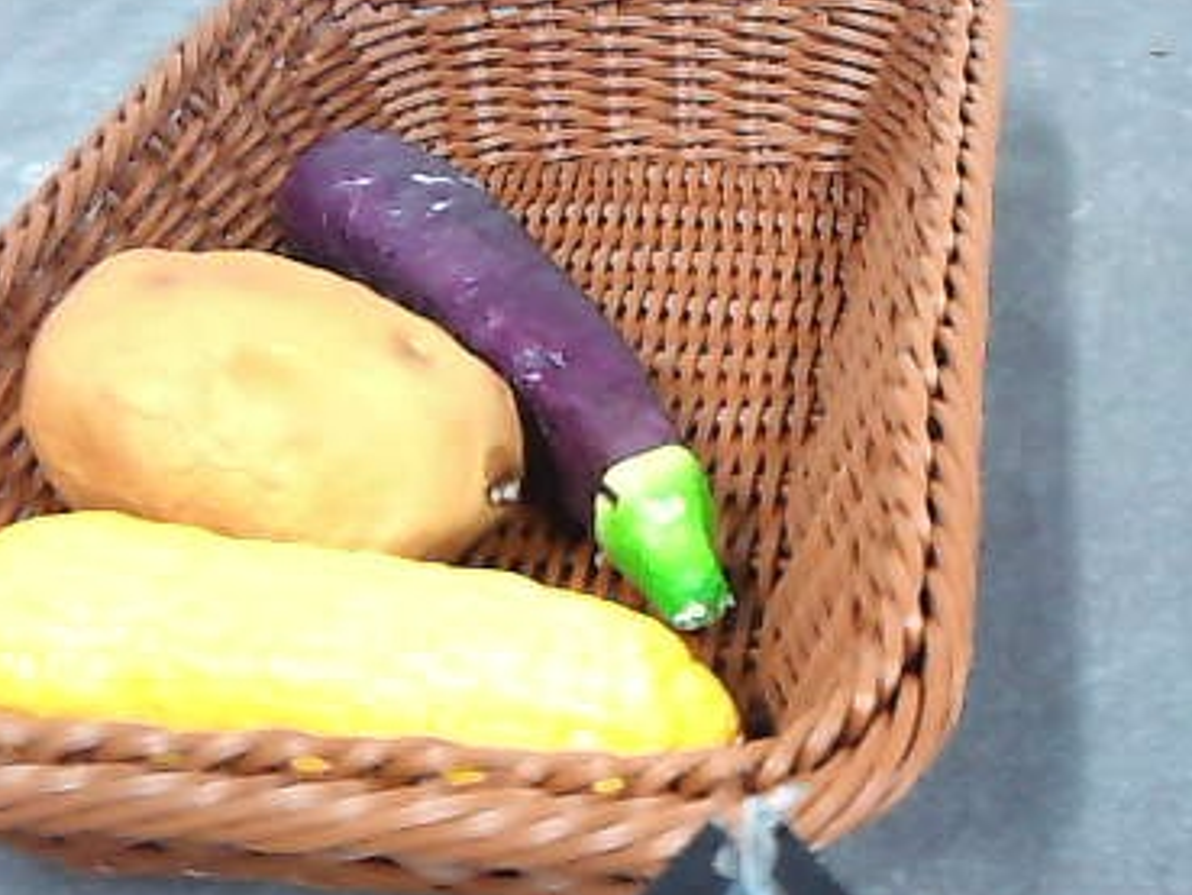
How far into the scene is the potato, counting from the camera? 23.9cm
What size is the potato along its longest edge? 8.4cm
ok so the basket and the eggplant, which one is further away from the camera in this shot the basket
